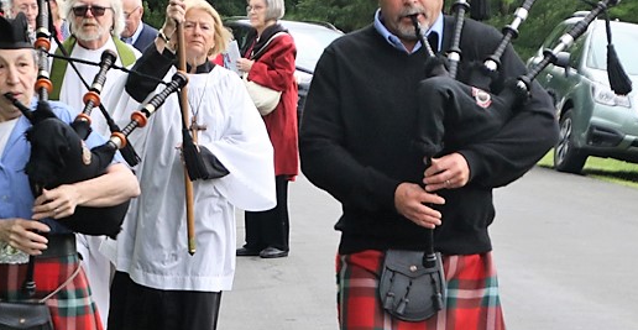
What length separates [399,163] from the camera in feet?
17.9

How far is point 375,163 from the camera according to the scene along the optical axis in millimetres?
5480

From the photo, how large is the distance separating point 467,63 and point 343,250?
676mm

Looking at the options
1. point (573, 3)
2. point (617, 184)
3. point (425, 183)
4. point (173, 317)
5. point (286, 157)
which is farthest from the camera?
point (573, 3)

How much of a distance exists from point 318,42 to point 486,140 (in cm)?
2153

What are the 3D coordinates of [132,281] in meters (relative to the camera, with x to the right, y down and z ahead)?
(-0.85, 0.53, 8.38)

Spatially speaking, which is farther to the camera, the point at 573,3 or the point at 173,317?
the point at 573,3

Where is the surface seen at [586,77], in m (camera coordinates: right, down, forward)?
(3.26, -1.07, 22.64)

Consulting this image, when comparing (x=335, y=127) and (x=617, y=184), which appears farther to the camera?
(x=617, y=184)

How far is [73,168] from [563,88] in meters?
18.3

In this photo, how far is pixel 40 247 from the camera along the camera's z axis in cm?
550

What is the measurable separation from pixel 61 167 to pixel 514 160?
52.9 inches

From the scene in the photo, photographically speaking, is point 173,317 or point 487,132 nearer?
point 487,132

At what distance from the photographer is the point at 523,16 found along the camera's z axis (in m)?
5.46

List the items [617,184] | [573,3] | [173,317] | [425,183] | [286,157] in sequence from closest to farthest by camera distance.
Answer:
[425,183] → [173,317] → [286,157] → [617,184] → [573,3]

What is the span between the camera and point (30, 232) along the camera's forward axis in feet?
18.0

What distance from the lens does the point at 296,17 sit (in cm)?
5632

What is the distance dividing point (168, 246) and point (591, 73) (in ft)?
49.5

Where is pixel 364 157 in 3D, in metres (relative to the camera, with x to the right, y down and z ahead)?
(0.13, -0.02, 5.50)

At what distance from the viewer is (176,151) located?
27.2 feet

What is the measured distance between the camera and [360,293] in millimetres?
5479

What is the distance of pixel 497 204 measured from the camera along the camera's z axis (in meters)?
17.8

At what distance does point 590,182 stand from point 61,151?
54.3 ft
